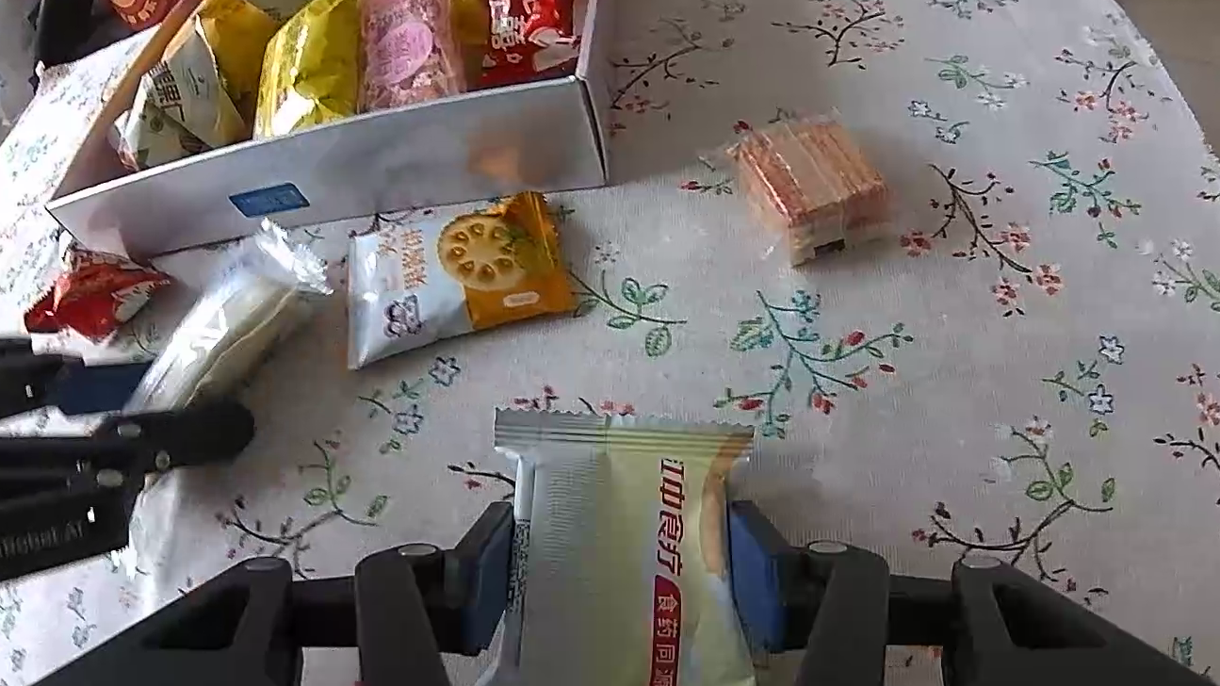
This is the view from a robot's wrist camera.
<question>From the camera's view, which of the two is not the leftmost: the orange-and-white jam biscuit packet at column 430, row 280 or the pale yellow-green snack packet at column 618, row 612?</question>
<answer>the pale yellow-green snack packet</answer>
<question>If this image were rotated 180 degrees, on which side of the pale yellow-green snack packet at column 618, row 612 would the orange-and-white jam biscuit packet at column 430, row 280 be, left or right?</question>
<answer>right</answer>
